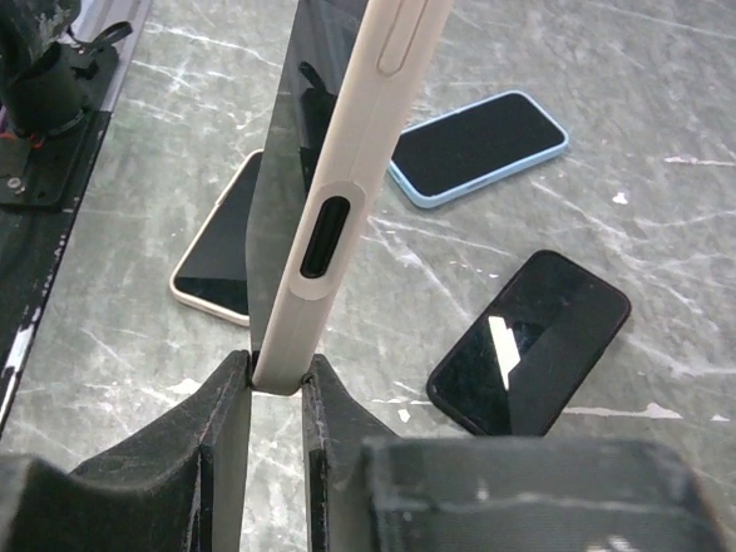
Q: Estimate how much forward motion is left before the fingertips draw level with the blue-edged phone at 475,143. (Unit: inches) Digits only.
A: 12.0
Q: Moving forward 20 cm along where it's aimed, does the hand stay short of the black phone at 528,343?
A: no
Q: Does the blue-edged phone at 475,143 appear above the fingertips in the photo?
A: yes
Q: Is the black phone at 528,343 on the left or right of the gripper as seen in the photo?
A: right
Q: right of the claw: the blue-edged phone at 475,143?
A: yes
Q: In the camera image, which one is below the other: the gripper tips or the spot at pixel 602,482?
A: the spot at pixel 602,482
